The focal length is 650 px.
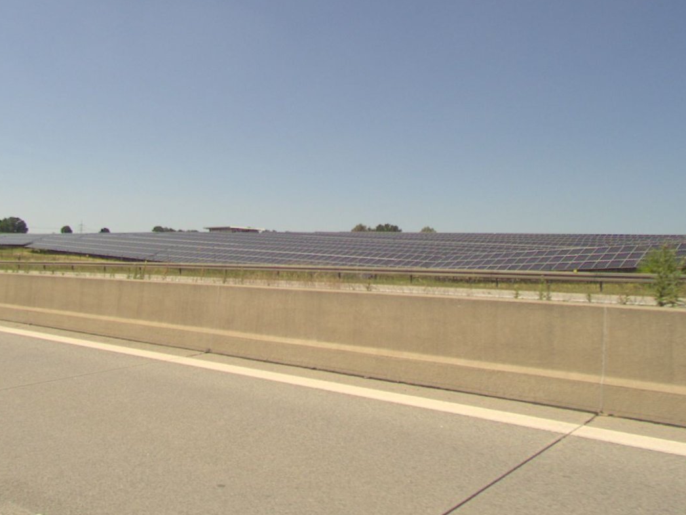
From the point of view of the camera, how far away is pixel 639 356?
5.65 m

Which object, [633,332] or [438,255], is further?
[438,255]

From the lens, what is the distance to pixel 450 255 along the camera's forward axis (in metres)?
77.2

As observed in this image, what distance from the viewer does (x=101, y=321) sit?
33.6 feet

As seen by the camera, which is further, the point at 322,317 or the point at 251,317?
the point at 251,317

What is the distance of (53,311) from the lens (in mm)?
11270

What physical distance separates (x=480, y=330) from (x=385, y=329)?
3.58ft

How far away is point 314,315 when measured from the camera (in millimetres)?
7757

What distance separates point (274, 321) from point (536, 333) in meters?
3.23

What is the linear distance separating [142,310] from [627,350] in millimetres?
6736

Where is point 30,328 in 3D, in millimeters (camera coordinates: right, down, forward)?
(-5573, 1235, 11267)

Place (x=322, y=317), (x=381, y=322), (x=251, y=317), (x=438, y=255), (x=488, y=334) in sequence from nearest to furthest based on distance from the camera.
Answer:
(x=488, y=334) < (x=381, y=322) < (x=322, y=317) < (x=251, y=317) < (x=438, y=255)

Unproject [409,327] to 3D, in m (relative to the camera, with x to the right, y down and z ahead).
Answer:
(0.69, 0.71, 7.02)

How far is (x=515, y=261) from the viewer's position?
61606 mm

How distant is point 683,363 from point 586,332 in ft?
2.45

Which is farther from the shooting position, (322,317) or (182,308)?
(182,308)

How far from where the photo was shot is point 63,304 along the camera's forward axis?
437 inches

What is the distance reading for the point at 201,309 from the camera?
29.4ft

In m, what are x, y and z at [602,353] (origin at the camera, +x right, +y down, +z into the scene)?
(2.21, 0.80, 5.86)

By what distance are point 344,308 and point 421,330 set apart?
1.03 m

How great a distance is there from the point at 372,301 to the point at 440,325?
34.1 inches

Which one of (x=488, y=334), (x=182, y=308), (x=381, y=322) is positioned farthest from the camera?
(x=182, y=308)

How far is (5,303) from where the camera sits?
12.3 meters
